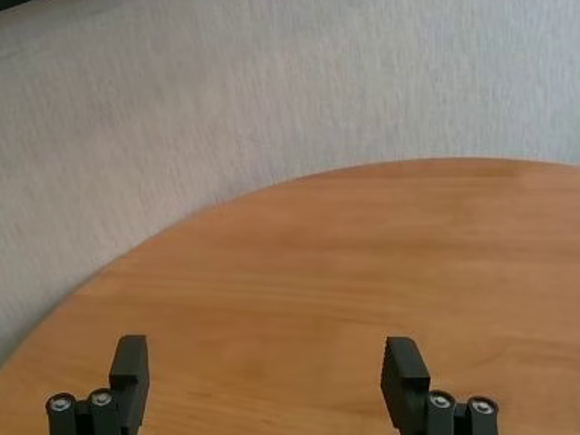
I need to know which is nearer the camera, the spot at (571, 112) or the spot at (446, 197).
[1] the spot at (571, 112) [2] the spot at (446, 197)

2

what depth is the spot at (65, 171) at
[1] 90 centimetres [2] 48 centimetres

2

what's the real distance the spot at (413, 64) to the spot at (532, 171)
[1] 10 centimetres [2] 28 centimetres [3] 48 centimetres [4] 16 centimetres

2

